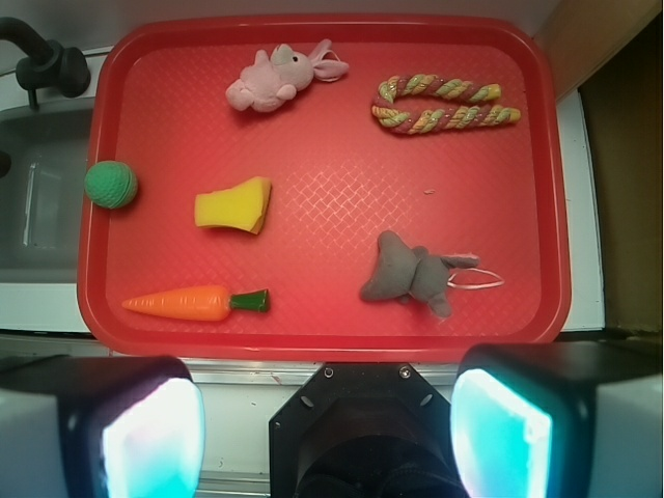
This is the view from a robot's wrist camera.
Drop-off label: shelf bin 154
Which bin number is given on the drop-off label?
The drop-off label gives bin number 154.

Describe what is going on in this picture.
A tray holds a handful of small toy-like objects, including a pink plush animal, a gray plush toy, a carrot, a ball, a twisted rope-like item and a yellow piece. Part of a sink and tap is visible at the left, and a gripper with two brightly glowing fingers comes in from the bottom.

Camera distance of the spot near (410, 274)? Tell me briefly.
Somewhere near 259 millimetres.

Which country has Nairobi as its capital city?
Nairobi is the capital of Kenya.

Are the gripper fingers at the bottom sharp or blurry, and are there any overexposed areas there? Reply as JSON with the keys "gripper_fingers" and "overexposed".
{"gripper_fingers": "blurry", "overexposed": true}

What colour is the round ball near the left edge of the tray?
The ball is green.

